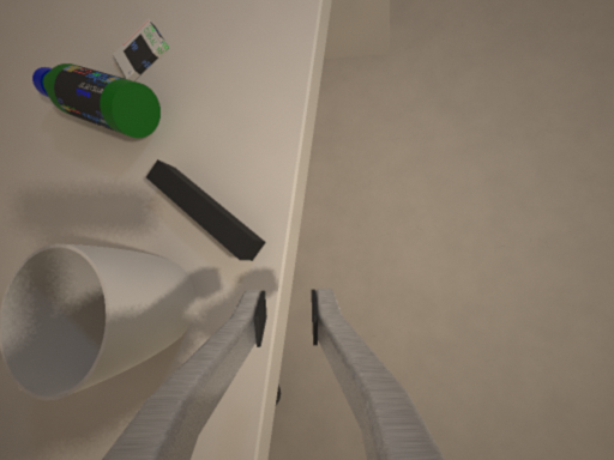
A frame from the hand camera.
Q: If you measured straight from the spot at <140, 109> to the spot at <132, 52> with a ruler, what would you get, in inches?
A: roughly 3 in
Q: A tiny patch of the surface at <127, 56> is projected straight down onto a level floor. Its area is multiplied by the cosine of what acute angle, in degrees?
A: roughly 0 deg
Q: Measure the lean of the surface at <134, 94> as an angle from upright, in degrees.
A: roughly 0 deg
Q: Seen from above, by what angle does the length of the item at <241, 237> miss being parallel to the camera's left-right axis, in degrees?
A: roughly 38 deg
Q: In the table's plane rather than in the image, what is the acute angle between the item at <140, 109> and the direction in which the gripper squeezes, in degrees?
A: roughly 24 deg
